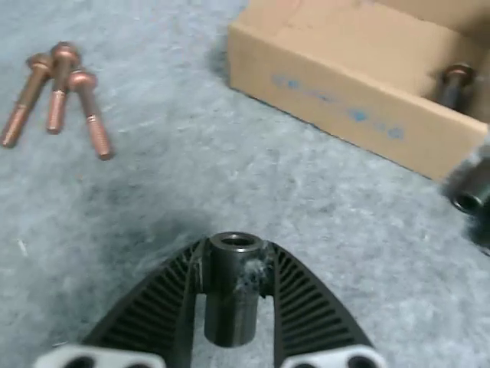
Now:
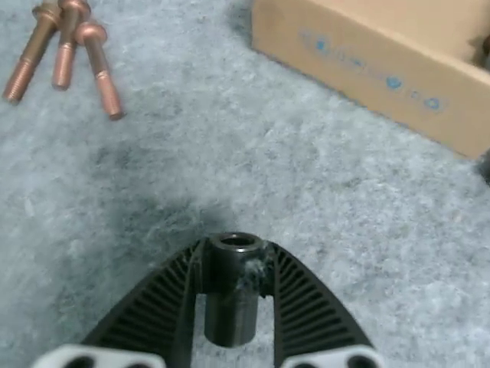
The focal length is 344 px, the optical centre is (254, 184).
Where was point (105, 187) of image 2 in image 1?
[97, 223]
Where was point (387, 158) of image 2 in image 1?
[360, 183]
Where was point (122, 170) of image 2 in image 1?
[113, 206]
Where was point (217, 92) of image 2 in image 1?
[200, 130]
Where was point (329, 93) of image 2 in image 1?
[304, 126]
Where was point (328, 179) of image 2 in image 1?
[305, 206]
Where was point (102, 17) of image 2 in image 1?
[92, 64]
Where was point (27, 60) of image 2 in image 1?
[23, 106]
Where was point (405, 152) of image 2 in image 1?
[376, 177]
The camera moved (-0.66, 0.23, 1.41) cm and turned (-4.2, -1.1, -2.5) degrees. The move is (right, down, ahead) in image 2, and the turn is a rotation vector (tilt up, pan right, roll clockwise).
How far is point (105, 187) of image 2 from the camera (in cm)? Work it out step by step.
Same point in image 1: (97, 223)
Lens distortion: small
Corrected for the turn = (97, 223) rotated by (4.2, 1.1, 2.5) degrees = (105, 191)
Parallax in y = 191 - 187 = 4 px, too small to triangulate
Depth by eye ≈ 18.8 cm
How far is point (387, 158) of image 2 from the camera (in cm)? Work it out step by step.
Same point in image 1: (360, 183)
Lens distortion: small
Corrected for the turn = (360, 183) rotated by (4.2, 1.1, 2.5) degrees = (368, 162)
Parallax in x = 368 - 387 = -19 px
Pixels from centre = 368 - 254 = 114 px
Depth = (focal length · move right - pixels from centre · move ahead) / parallax = (344 · (-0.66) - 114 · 1.41) / (-19) = (-227.04 - 160.74) / (-19) = -387.78 / (-19) = 20.4 cm
